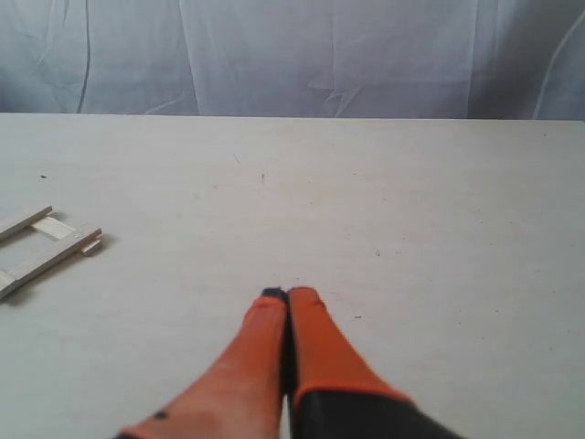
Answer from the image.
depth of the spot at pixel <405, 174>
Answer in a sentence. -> Looking through the camera, the spot at pixel <405, 174> is about 53.7 centimeters away.
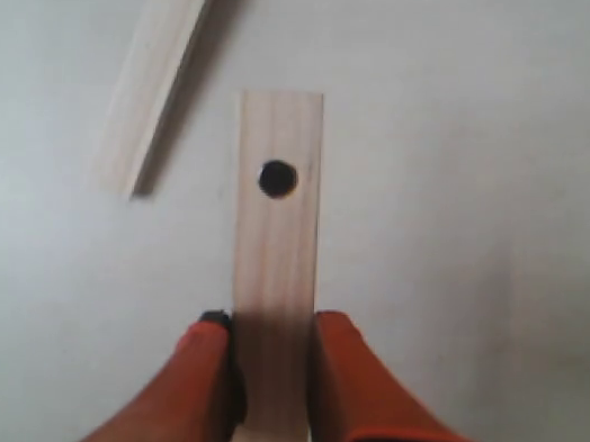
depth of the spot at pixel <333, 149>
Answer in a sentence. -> Looking through the camera, the spot at pixel <333, 149> is about 17.8 centimeters away.
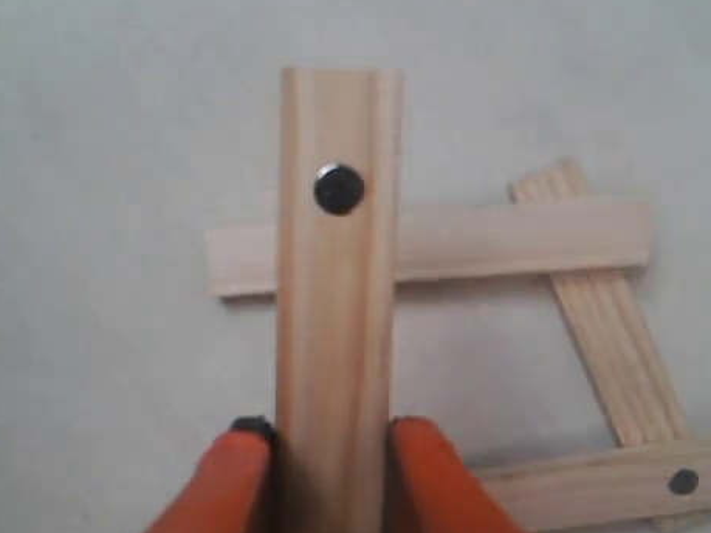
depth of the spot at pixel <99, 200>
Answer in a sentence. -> Looking through the camera, the spot at pixel <99, 200> is about 18.9 centimeters away.
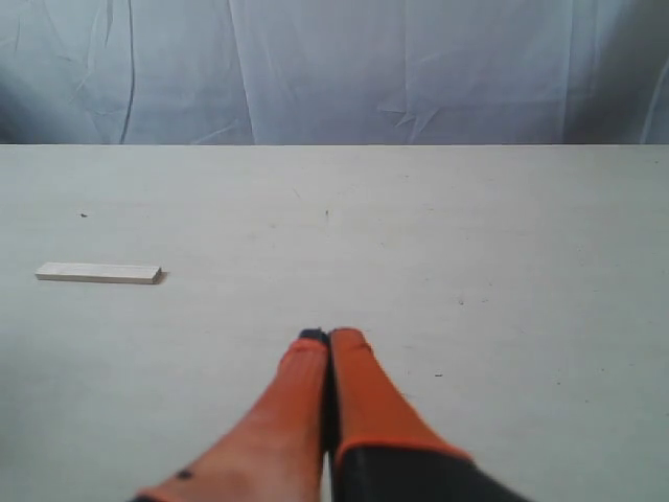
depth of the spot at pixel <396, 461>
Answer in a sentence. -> Looking through the camera, the spot at pixel <396, 461> is about 6.7 centimeters away.
